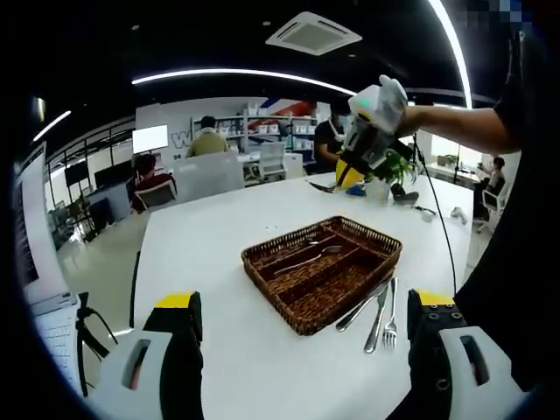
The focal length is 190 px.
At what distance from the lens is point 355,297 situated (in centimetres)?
32.1

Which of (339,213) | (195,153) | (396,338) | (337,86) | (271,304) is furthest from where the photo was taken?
(337,86)

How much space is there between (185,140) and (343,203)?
5.616 meters

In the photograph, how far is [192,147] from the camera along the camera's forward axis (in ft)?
6.673

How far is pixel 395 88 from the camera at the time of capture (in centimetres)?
17.2

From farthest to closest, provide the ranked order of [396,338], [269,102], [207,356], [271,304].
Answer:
1. [269,102]
2. [271,304]
3. [396,338]
4. [207,356]

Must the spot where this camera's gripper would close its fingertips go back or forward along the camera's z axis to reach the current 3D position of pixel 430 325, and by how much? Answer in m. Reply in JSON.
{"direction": "back", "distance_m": 0.069}

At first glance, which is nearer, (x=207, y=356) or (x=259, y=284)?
(x=207, y=356)

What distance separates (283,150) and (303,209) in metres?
2.457

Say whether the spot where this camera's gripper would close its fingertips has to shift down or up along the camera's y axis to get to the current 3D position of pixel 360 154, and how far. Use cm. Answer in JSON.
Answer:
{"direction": "up", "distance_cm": 15.2}

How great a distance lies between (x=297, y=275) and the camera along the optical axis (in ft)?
1.354

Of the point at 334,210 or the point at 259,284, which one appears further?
the point at 334,210

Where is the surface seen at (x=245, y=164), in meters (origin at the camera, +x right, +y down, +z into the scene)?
(-0.931, -0.900, 3.114)

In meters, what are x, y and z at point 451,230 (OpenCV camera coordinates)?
(0.642, 0.063, 0.566)

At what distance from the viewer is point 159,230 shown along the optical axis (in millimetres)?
605

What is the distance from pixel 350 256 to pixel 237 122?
5.831m

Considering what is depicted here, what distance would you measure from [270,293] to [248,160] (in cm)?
303.3

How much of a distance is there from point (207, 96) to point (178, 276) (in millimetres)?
5740

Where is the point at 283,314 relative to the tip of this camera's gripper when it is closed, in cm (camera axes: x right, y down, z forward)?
(-2.4, 12.8, 17.3)

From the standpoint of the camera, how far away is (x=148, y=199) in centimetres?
141.1

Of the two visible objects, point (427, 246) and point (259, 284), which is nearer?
point (259, 284)

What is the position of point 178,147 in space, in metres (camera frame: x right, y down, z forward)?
(-3.616, -2.069, 4.486)

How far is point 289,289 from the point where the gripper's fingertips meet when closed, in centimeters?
22.4

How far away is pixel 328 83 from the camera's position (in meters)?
4.107

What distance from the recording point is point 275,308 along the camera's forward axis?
0.320m

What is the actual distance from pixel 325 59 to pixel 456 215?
4.042m

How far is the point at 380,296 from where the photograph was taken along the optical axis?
33.8cm
